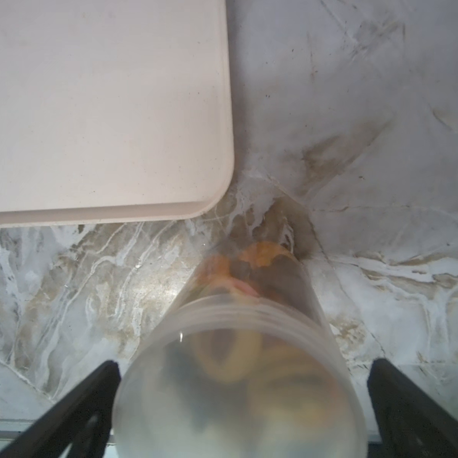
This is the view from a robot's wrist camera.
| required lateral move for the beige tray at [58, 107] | left |
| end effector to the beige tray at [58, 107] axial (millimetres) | 120 |
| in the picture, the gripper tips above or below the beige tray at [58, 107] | below |
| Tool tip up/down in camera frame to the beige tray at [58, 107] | up |
